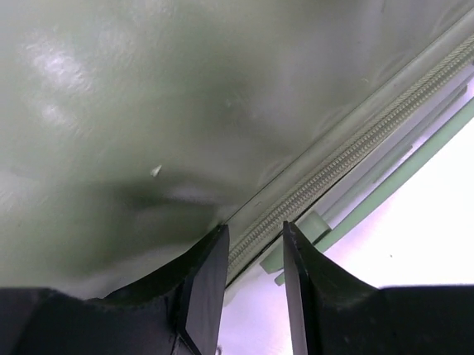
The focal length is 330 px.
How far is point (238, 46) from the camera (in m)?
0.095
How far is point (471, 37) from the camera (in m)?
0.158
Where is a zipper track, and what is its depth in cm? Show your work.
Pixel: (311, 188)
Opposite edges: (367, 123), (383, 140)
Size in pixels = sqrt((383 - 367)^2 + (140 - 123)^2) = 23 px
Actual size: about 1.1 cm
Distance = focal length * actual size / size in pixels = 330 * 1.1 / 23 = 15.8 cm
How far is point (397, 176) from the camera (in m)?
0.180
